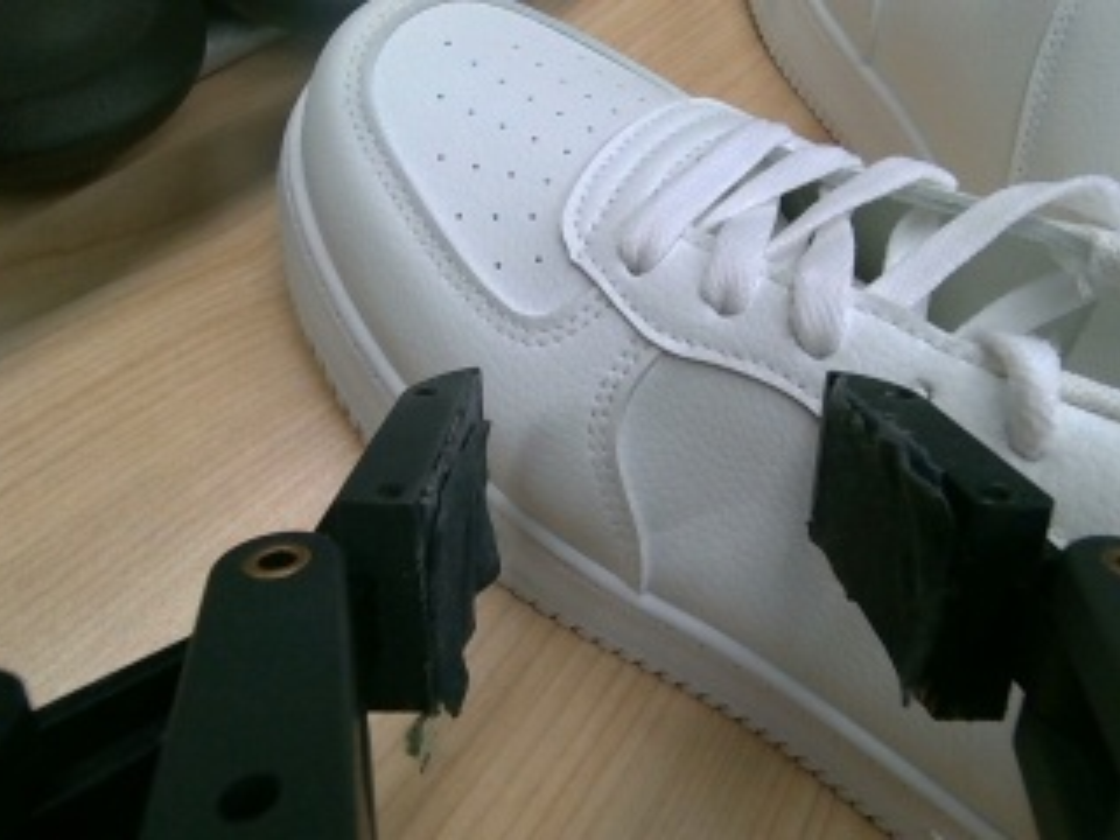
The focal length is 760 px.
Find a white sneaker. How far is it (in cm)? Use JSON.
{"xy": [530, 236], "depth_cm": 13.6}
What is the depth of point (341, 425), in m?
0.17
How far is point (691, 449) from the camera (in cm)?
12.8
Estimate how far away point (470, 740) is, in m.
0.15
